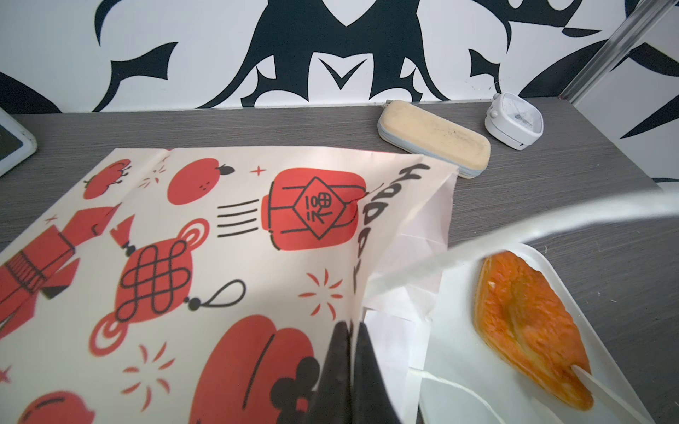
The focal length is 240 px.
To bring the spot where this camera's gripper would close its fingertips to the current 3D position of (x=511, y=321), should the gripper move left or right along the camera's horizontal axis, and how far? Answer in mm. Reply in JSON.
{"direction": "right", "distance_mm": 169}

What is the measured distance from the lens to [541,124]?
422mm

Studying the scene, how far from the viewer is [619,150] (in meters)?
0.483

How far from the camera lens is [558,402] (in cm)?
23.2

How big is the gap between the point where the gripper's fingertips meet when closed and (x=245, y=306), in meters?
0.069

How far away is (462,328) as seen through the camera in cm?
25.6

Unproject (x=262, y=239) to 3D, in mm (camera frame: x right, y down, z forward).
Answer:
(-54, 21, 149)

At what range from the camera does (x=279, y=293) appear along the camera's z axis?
13.3 cm

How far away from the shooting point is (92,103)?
0.367 m

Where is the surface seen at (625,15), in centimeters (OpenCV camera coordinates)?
(56.0, -35.3, 47.4)

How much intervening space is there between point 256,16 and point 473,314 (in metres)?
0.459

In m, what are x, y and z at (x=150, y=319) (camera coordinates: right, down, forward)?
(-0.116, 0.064, 0.138)

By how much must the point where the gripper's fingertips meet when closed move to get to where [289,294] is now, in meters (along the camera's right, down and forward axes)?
(-0.031, -0.003, 0.037)

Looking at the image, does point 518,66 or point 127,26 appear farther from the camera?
point 518,66

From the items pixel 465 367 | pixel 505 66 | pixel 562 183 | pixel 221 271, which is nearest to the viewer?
pixel 221 271

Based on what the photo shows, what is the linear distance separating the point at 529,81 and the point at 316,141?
0.526 m

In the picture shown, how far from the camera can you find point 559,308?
0.777 feet

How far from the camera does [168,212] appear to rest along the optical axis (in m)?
0.172

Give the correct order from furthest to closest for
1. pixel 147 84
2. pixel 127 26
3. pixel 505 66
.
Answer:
pixel 505 66 > pixel 147 84 > pixel 127 26

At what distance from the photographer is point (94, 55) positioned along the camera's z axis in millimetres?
325

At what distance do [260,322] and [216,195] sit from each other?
9.3 cm

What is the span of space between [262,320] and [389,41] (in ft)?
1.437

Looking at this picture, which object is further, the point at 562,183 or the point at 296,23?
the point at 562,183

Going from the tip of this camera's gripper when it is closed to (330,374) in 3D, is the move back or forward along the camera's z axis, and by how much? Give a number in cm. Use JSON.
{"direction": "back", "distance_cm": 2.6}

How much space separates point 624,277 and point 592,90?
1.544 ft

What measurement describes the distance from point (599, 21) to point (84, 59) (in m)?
0.891
